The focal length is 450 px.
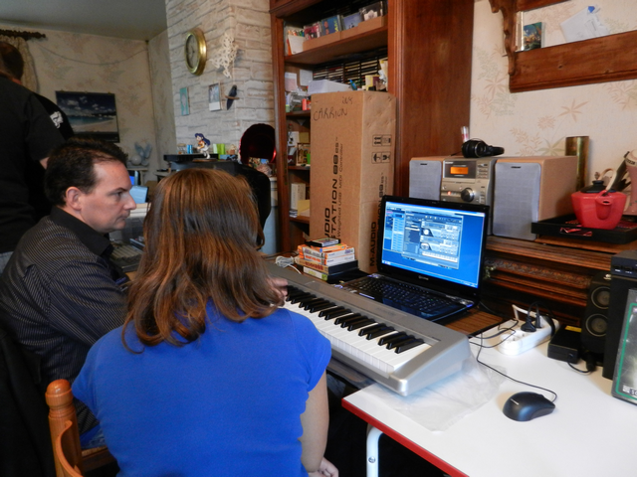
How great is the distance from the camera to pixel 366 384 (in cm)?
106

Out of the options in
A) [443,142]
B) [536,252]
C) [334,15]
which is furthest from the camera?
[334,15]

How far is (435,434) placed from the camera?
2.84 feet

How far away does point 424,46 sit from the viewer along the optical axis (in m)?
1.79

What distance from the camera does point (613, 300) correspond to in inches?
39.5

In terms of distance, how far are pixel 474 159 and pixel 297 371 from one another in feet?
3.53

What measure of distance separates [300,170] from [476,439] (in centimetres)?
198

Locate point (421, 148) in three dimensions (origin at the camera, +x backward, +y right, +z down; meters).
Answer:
(-1.89, 0.43, -0.38)

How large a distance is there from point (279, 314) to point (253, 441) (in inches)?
8.4

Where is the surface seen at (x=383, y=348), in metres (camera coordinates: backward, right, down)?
(-1.10, 0.16, 0.27)

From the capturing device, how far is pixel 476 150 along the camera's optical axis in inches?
61.4

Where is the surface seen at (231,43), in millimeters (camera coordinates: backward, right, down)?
(-2852, -555, -1247)

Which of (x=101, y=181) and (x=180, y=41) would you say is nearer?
(x=101, y=181)

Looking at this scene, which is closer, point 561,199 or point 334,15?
point 561,199

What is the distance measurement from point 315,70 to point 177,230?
83.4 inches

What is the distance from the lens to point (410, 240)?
155cm

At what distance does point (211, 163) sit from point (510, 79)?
1.36 metres

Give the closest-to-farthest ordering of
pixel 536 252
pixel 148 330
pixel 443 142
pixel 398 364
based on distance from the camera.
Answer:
pixel 148 330 → pixel 398 364 → pixel 536 252 → pixel 443 142

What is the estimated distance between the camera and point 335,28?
2229mm

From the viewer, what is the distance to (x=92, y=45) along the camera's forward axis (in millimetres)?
5840

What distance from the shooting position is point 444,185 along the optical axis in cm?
163

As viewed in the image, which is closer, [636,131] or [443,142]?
[636,131]

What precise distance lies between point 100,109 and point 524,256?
6.08m
